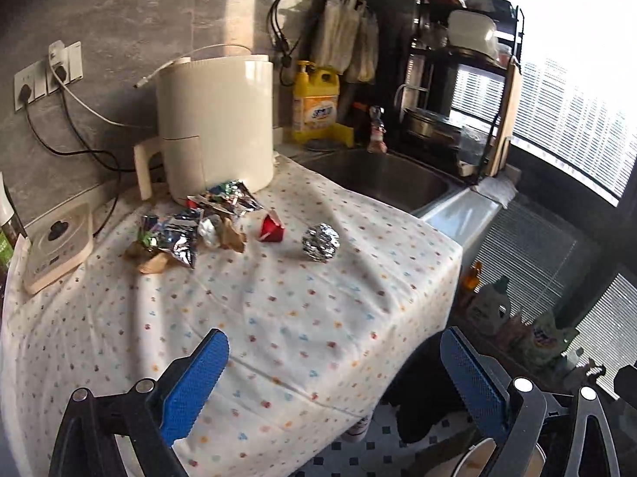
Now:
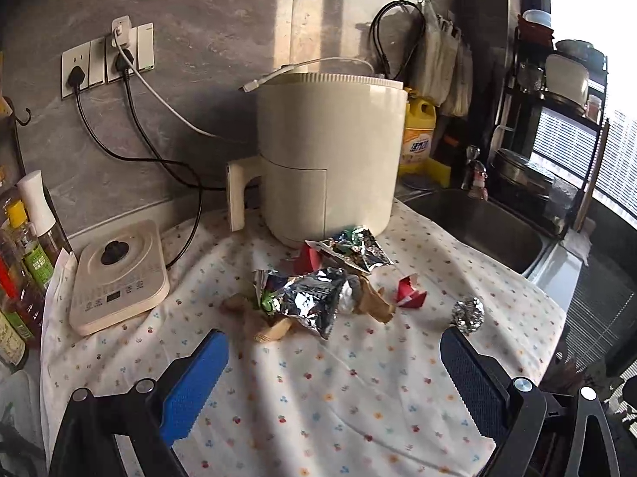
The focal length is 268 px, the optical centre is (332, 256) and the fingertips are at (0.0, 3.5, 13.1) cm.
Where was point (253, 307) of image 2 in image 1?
[143, 249]
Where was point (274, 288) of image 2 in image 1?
[150, 228]
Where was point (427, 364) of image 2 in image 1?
[274, 285]
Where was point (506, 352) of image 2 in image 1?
[365, 276]
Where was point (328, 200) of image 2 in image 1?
[206, 162]
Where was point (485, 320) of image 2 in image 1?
[343, 246]
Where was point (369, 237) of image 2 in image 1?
[242, 188]
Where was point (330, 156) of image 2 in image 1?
[204, 126]
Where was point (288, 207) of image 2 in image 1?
[176, 172]
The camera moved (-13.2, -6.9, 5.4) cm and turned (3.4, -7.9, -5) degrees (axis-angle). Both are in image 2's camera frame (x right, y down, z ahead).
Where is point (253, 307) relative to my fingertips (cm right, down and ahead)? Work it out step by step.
Match in image 1: (143, 249)
Lens distortion: too large to triangulate
Depth by eye: about 28.1 cm
Right of the camera: about -8.7 cm
Down from the camera: about 5.6 cm
From the fingertips = (right, down, depth) - fingertips = (-8.7, 5.6, 28.1) - (0.0, 3.5, 13.1) = (-8.7, 2.1, 15.0) cm
Would the fingertips close on that exact spot? no
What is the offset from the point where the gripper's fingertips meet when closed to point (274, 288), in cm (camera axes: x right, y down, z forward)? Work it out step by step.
Match in image 1: (150, 228)
Lens distortion: too large to triangulate
Depth by eye: about 26.4 cm
Right of the camera: about -5.9 cm
Down from the camera: about 3.2 cm
From the fingertips = (right, down, depth) - fingertips = (-5.9, 3.2, 26.4) - (0.0, 3.5, 13.1) = (-5.9, -0.3, 13.3) cm
Would the fingertips close on that exact spot? no
